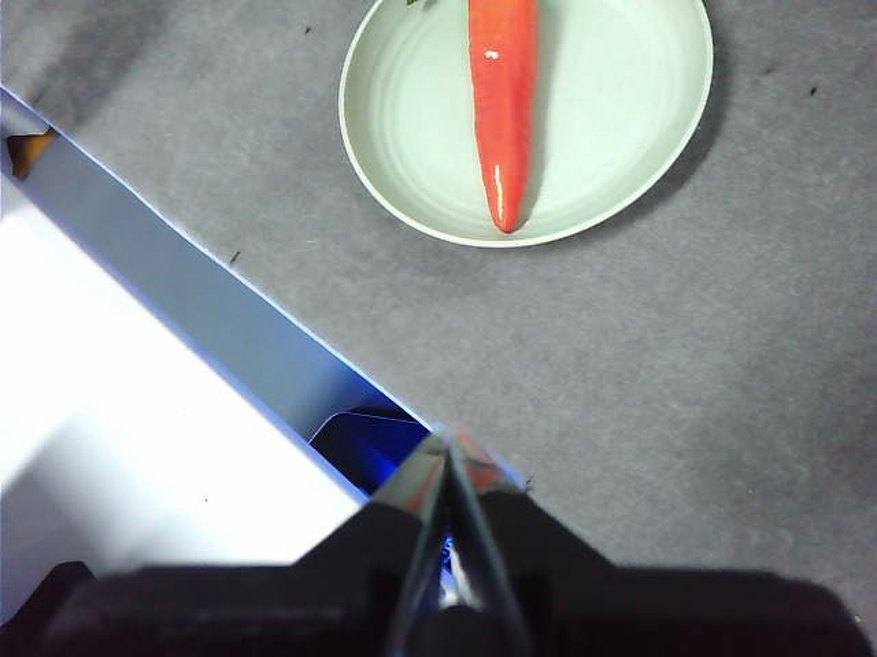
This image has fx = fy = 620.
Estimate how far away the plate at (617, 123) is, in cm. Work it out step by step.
Actual size ≈ 19.0 cm
Edges: (340, 123), (698, 123)
Size in pixels = 698 − 340 = 358 px
Distance = focal length × actual size / size in pixels = 620 × 19.0 / 358 = 32.9 cm
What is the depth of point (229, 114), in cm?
39.9
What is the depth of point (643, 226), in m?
0.318
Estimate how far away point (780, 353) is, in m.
0.287
